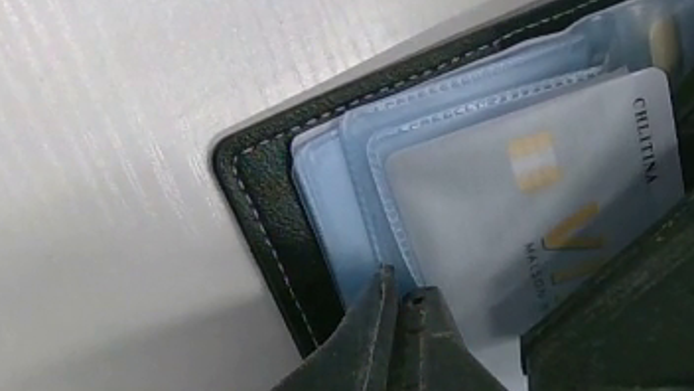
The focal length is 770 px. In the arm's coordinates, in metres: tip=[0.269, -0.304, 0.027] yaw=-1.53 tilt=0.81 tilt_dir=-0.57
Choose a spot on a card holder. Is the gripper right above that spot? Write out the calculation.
Card holder: pixel (255, 156)
Going straight down, the gripper lands at: (388, 288)
Error right in the image ≈ -0.026 m
Error up in the image ≈ 0.030 m
Image right, in the arm's axes = (cos(yaw), sin(yaw)) = (cos(-1.53), sin(-1.53)) = (0.041, -0.999)
Image up, in the arm's axes = (-sin(yaw), cos(yaw)) = (0.999, 0.041)
Move = error right × image right + error up × image up = -0.026 × (0.041, -0.999) + 0.030 × (0.999, 0.041) = (0.029, 0.027) m
Target = tip + move = (0.269, -0.304) + (0.029, 0.027) = (0.298, -0.277) m
Length of the move = √(0.029² + 0.027²) = 0.040 m
Lined up (within 0.02 m)? 0.040 ≥ 0.02, so no
